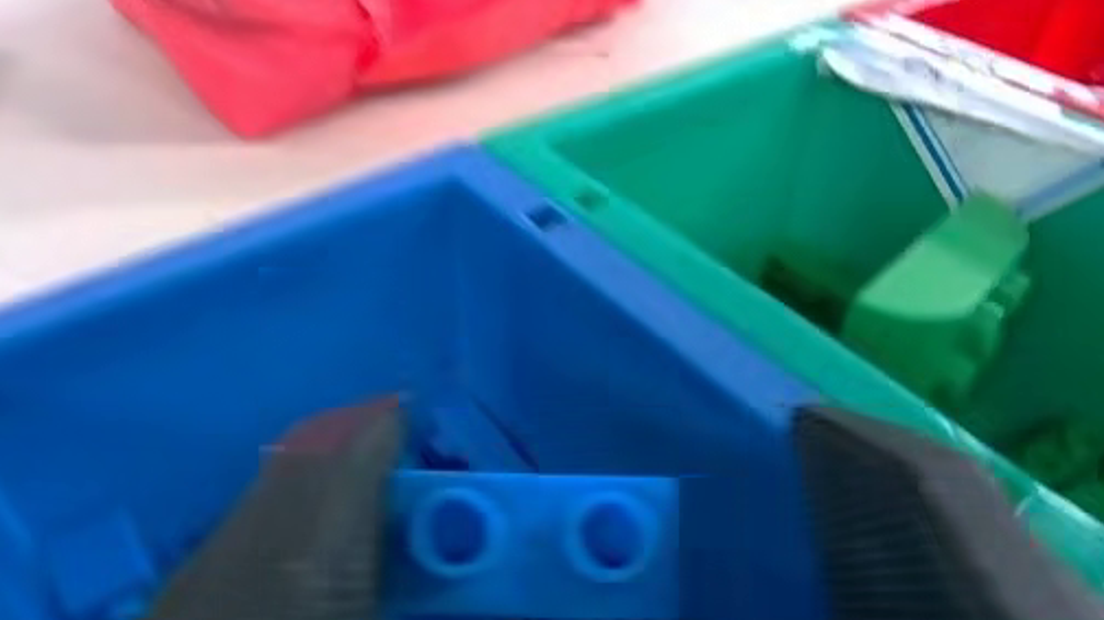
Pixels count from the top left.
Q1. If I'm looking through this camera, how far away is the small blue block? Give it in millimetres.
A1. Maybe 97 mm.

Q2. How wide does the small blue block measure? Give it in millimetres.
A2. Somewhere near 16 mm.

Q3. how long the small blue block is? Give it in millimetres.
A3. I'd say 33 mm.

